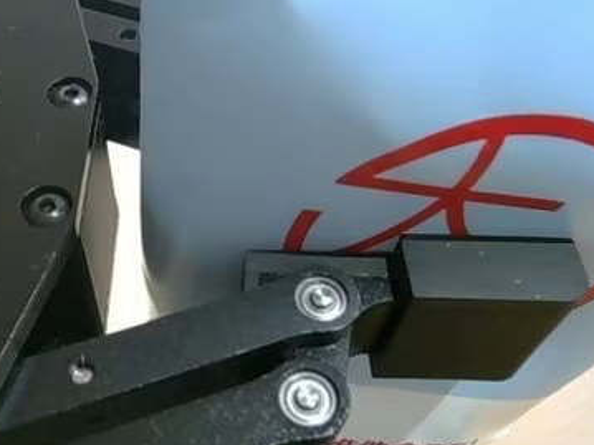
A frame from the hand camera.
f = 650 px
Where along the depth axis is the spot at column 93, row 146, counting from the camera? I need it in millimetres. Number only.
68

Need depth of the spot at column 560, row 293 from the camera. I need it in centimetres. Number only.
7.0

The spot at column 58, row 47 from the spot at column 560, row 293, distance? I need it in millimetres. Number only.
63

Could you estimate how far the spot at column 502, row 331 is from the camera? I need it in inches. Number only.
3.0

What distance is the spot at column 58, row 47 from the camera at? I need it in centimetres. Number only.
7.7

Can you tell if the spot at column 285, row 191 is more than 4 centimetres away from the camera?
Yes.

